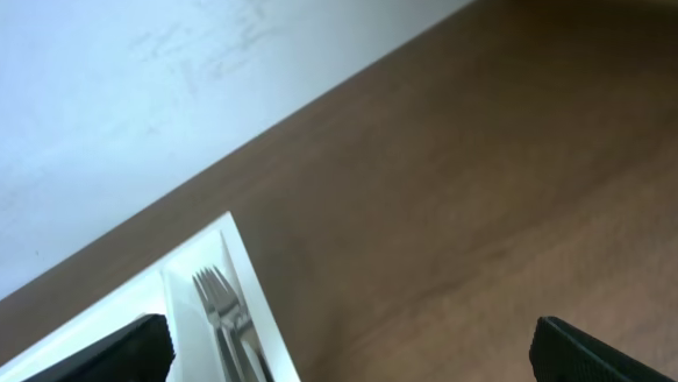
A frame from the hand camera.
Looking at pixel 525,239 and pixel 426,40, the camera sits closer to pixel 525,239.
Looking at pixel 316,75 and pixel 563,289, the camera sits closer to pixel 563,289.
Looking at pixel 430,214 and pixel 333,346, the camera sits closer to pixel 333,346.
